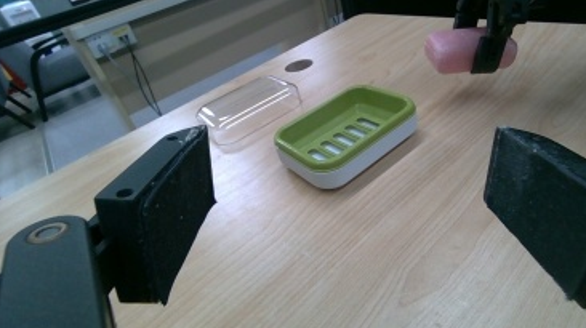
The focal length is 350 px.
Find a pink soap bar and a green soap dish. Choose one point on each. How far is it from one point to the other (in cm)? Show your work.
Pink soap bar: at (452, 45), depth: about 33.4 cm
Green soap dish: at (340, 136), depth: about 35.8 cm
Offset across the image: about 13.8 cm
Depth offset = 35.8 - 33.4 = 2.4 cm
Total distance = sqrt(offset across the image^2 + depth offset^2) = sqrt(13.8^2 + 2.4^2) = 14.0 cm
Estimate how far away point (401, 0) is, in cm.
105.3
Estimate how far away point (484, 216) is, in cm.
25.6
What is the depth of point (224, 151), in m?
0.417
